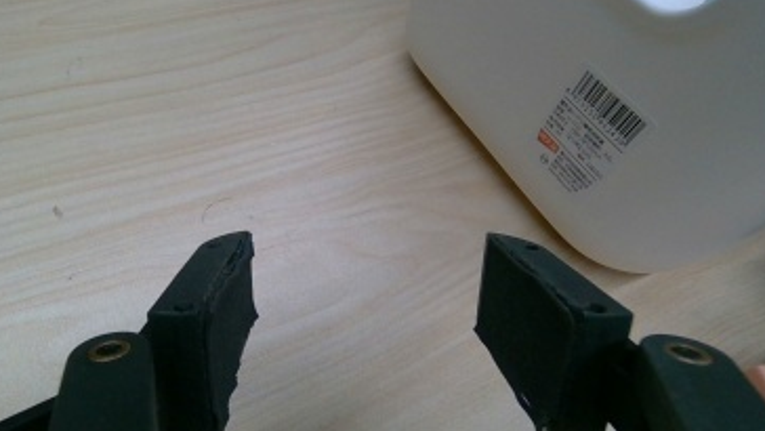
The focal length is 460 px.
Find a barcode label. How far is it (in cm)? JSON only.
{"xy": [625, 125], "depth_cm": 13.2}
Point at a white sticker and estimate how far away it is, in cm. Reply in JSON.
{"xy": [593, 125], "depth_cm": 14.1}
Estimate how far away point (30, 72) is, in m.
0.202
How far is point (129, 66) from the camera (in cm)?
21.1
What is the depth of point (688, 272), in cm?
18.3
